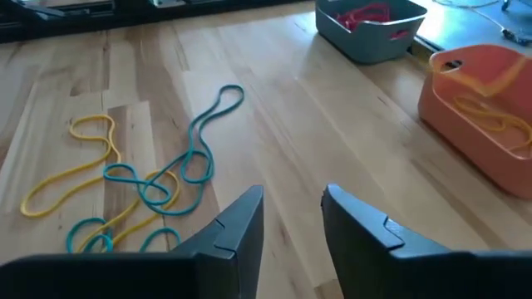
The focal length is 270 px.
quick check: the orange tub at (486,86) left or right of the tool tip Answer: Right
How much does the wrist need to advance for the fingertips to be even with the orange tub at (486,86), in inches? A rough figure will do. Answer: 8 in
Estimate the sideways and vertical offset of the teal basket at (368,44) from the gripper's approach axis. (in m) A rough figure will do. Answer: 0.11 m right, then 0.06 m up
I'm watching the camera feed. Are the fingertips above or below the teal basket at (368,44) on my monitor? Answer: Below
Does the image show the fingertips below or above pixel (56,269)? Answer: Above
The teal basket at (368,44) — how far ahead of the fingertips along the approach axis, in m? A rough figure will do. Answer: 0.27 m
